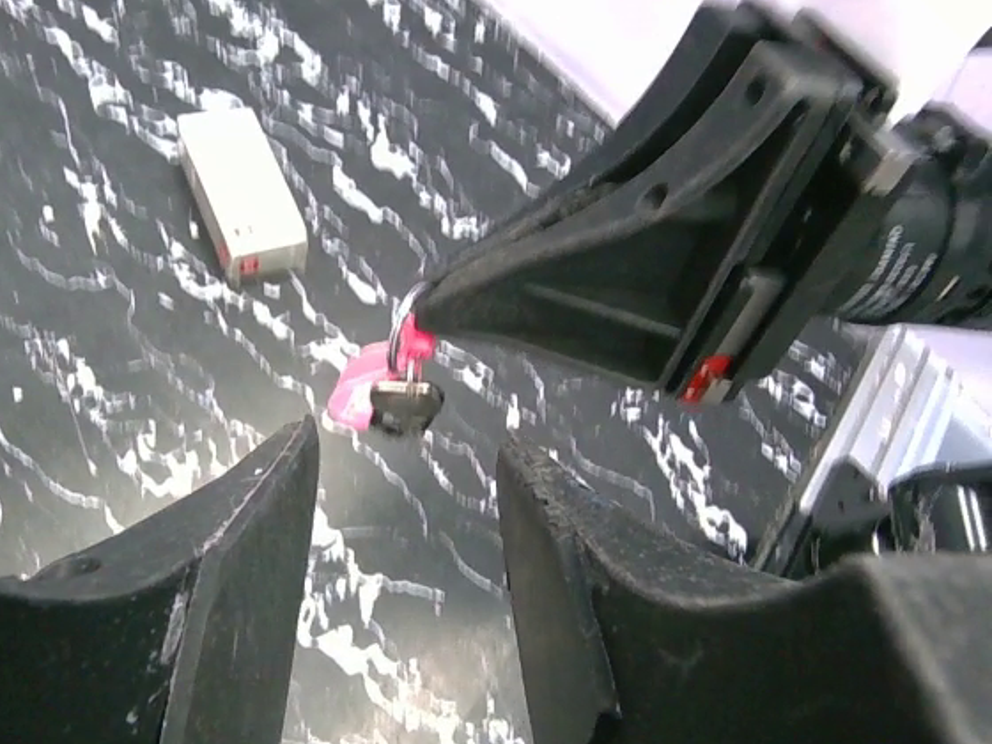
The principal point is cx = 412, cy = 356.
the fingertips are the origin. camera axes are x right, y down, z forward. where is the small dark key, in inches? (0.0, -0.1, 3.3)
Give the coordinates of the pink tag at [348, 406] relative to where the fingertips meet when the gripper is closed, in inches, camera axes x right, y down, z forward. (-0.8, -0.1, 3.7)
